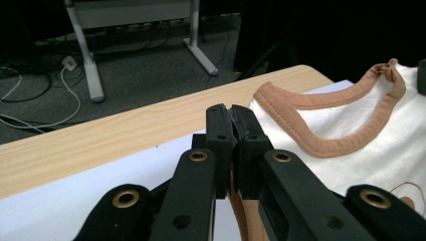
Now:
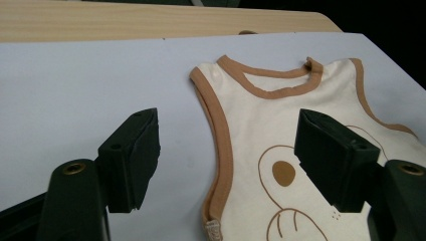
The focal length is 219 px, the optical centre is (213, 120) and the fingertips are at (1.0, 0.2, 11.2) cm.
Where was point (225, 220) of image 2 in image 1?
out of view
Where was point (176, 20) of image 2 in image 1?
[168, 116]
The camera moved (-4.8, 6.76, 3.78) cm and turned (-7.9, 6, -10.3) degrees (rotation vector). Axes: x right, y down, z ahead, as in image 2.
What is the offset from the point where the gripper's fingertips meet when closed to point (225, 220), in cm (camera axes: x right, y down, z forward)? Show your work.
Same point in image 1: out of view, so can't triangulate
Depth by eye ≈ 15.1 cm
Right of the camera = (x - centre x) × depth / focal length = (225 - 213) × 15.1 / 219 = 0.8 cm
Down from the camera = (y - centre y) × depth / focal length = (220 - 120) × 15.1 / 219 = 6.9 cm
From the fingertips = (right, down, depth) - fingertips = (0.8, 6.9, 15.1) - (1.0, 0.2, 11.2) = (-0.2, 6.7, 3.9) cm
Between the fingers? no
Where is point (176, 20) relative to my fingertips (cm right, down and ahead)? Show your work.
Same point in image 1: (168, 116)
Lens distortion: small
Corrected for the turn = (168, 116) rotated by (7.9, -6, 10.3) degrees = (147, 75)
Shift in y = 75 - 20 = 55 px
Pixels from centre = 75 - 120 = -45 px
Depth = (focal length × move down - pixels from centre × move ahead) / shift = (219 × 6.76 - (-45) × 3.78) / 55 = (1480.44 - (-170.1)) / 55 = 1650.54 / 55 = 30.0 cm
Right of the camera = (x - centre x) × depth / focal length = (176 - 213) × 30.0 / 219 = -5.1 cm
Down from the camera = (y - centre y) × depth / focal length = (20 - 120) × 30.0 / 219 = -13.7 cm
From the fingertips = (right, down, depth) - fingertips = (-5.1, -13.7, 30.0) - (1.0, 0.2, 11.2) = (-6.1, -13.9, 18.8) cm
Between the fingers? no
